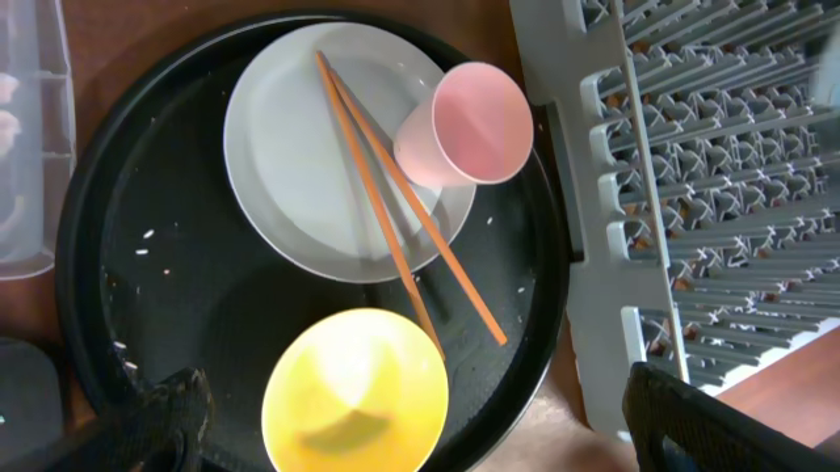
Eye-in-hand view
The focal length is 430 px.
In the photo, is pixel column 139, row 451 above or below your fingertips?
below
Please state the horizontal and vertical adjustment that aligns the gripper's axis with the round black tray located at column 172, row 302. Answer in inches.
6.2 inches to the left, 3.2 inches down
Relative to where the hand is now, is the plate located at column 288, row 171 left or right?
left
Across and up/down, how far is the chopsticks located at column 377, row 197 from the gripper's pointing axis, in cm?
3.2 centimeters to the left, 3.8 centimeters down
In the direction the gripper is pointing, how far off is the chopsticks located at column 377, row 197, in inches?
8.7 inches
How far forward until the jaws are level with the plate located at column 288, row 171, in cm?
21.9 centimeters
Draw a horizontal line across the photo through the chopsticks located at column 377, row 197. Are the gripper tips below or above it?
below
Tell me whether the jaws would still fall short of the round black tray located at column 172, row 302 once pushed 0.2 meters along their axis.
no
